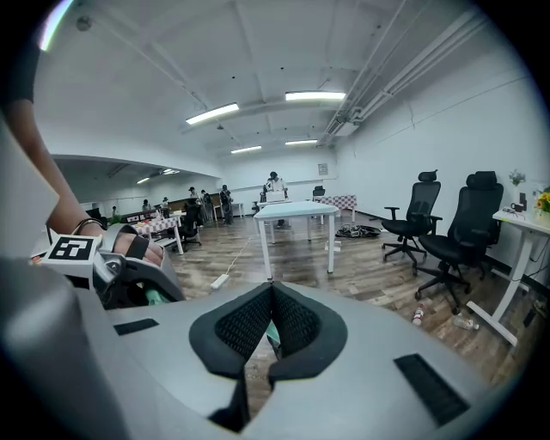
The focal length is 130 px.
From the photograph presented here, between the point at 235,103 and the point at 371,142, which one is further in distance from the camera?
the point at 371,142

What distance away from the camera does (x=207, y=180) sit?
5658mm

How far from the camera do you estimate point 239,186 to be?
624.3cm

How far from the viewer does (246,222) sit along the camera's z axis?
500.1 cm

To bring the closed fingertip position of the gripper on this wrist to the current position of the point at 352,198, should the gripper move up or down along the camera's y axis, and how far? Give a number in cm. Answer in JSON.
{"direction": "up", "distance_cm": 56.2}

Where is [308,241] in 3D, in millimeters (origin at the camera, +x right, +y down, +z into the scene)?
(707, 469, 2411)

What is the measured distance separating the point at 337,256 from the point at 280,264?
81.8 centimetres

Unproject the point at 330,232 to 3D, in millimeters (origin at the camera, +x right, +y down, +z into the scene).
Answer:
(615, 156, 1273)

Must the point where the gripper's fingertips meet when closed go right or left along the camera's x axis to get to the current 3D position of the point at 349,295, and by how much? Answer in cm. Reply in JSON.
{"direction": "right", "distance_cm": 70.9}

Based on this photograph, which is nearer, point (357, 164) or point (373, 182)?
point (373, 182)

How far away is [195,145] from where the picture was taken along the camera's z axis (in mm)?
4102

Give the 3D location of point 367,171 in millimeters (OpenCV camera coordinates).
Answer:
(3111, -1492, 3505)

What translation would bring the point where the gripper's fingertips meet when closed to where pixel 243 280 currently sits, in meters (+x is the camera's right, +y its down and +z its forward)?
(-0.315, 0.686, 1.305)

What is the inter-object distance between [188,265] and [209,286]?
0.78 meters

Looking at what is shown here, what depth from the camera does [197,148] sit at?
13.799 feet

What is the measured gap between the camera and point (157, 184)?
5617 millimetres

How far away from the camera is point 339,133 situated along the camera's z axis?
382.4 centimetres

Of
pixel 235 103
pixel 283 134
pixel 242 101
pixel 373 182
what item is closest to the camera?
pixel 235 103

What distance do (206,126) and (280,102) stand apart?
2473 mm

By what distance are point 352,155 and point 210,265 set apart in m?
5.60

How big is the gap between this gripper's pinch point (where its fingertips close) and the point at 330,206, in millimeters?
1320

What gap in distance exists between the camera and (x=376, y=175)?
121.24 inches

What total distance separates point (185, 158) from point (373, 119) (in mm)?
5890

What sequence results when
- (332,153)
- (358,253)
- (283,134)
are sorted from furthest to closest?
(332,153)
(283,134)
(358,253)

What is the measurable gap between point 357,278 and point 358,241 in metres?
1.10

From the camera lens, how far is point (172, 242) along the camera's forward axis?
9.653 feet

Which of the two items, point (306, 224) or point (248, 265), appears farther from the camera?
point (306, 224)
